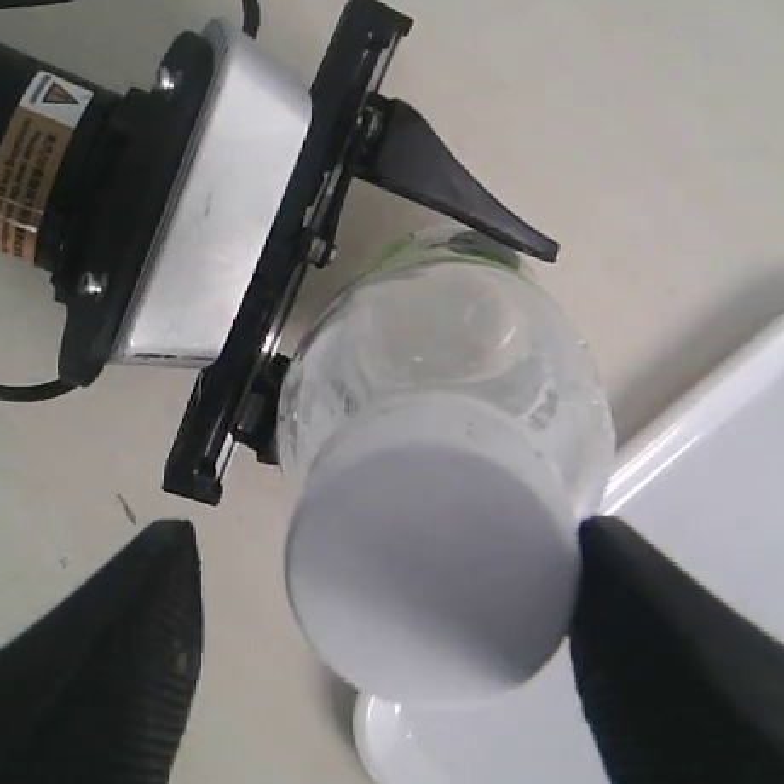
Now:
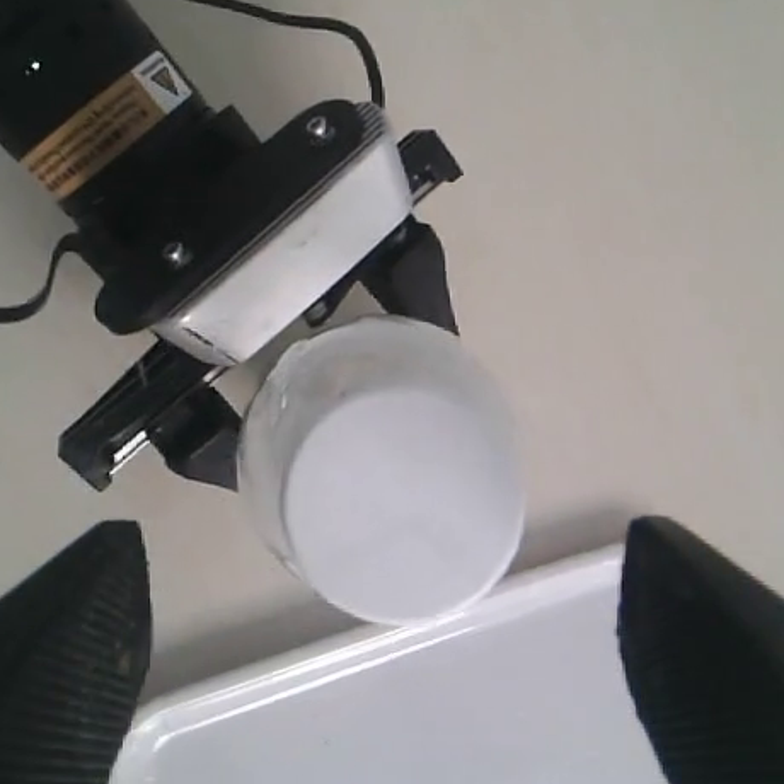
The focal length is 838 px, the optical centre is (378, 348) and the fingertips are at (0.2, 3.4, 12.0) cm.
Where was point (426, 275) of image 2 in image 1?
[416, 154]
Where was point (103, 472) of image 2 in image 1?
[211, 487]
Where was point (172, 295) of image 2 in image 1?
[109, 327]
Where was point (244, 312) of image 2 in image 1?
[188, 311]
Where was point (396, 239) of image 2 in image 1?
[369, 130]
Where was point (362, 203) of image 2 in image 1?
[247, 136]
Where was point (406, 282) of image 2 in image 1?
[400, 172]
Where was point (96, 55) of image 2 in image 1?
out of view
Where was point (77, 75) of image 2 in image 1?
out of view
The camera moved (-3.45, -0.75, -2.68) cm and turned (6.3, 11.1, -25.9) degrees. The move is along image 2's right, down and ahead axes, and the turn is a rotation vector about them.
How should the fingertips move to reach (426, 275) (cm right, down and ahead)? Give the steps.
Same point in image 1: (416, 154)
Lens distortion: small
Corrected for the turn = (416, 154) rotated by (-6.3, -11.1, 25.9) degrees = (319, 246)
Disparity in x = 319 - 426 = -107 px
Pixels from centre = 319 - 378 = -59 px
Depth = (focal length * move right - pixels from centre * move ahead) / disparity = (838 * (-3.45) - (-59) * (-2.68)) / (-107) = (-2891.1 - 158.12) / (-107) = -3049.22 / (-107) = 28.5 cm
Right of the camera = (x - centre x) * depth / focal length = (426 - 378) * 28.5 / 838 = 1.6 cm
Down from the camera = (y - centre y) * depth / focal length = (275 - 348) * 28.5 / 838 = -2.5 cm
From the fingertips = (right, down, depth) - fingertips = (1.6, -2.5, 28.5) - (0.2, 3.4, 12.0) = (1.4, -5.9, 16.5) cm
Between the fingers? no
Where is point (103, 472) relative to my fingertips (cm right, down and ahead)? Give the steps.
Same point in image 1: (211, 487)
Lens distortion: small
Corrected for the turn = (211, 487) rotated by (-6.3, -11.1, 25.9) degrees = (-38, 460)
Disparity in x = -38 - 103 = -141 px
Pixels from centre = -38 - 378 = -416 px
Depth = (focal length * move right - pixels from centre * move ahead) / disparity = (838 * (-3.45) - (-416) * (-2.68)) / (-141) = (-2891.1 - 1114.88) / (-141) = -4005.98 / (-141) = 28.4 cm
Right of the camera = (x - centre x) * depth / focal length = (103 - 378) * 28.4 / 838 = -9.3 cm
Down from the camera = (y - centre y) * depth / focal length = (472 - 348) * 28.4 / 838 = 4.2 cm
From the fingertips = (right, down, depth) - fingertips = (-9.3, 4.2, 28.4) - (0.2, 3.4, 12.0) = (-9.5, 0.8, 16.4) cm
Between the fingers? no
